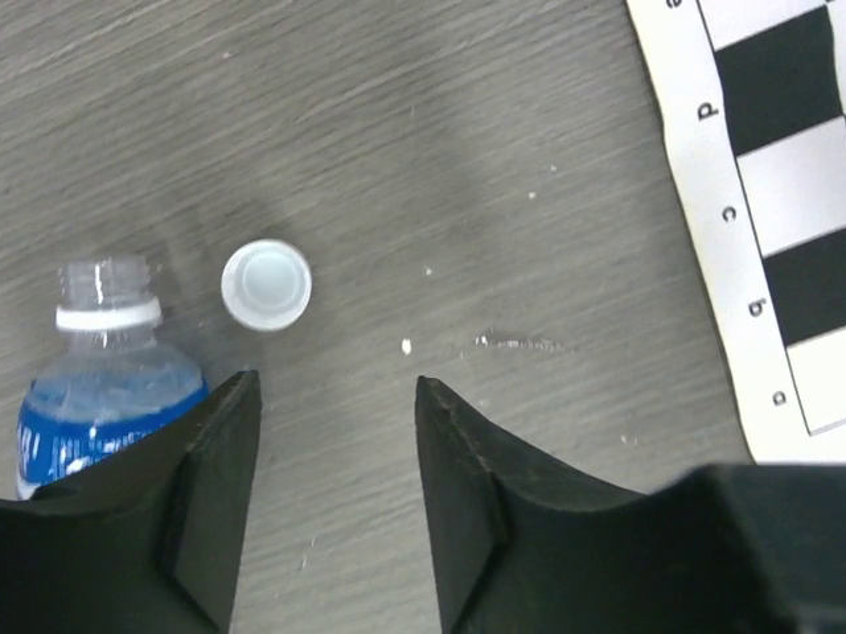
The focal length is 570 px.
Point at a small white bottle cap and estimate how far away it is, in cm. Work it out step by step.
Location: (267, 284)
Endpoints: (267, 239), (267, 330)
Span in pixels = 330 - 239 = 91 px
True span ≈ 3.2 cm
Distance from the camera = focal length * true span / span in pixels = 570 * 3.2 / 91 = 20.0 cm
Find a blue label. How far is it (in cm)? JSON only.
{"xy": [78, 440], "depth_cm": 16.3}
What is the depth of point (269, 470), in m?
0.230
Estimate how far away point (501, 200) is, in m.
0.203
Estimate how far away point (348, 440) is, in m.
0.226
